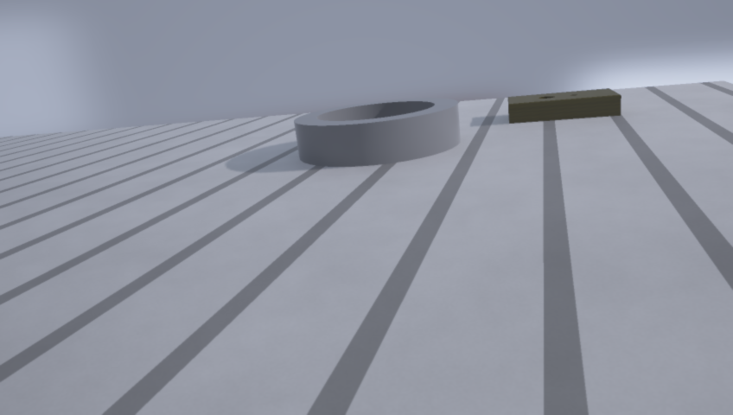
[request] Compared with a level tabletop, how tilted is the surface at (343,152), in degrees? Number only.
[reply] 90
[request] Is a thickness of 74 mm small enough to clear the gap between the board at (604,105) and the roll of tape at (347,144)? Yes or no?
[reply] No.
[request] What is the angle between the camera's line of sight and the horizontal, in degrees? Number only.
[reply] 17
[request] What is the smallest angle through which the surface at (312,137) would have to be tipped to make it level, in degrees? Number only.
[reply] 90
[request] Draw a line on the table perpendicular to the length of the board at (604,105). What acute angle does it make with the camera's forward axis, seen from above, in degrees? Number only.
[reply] 14
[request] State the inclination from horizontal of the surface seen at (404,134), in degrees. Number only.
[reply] 90
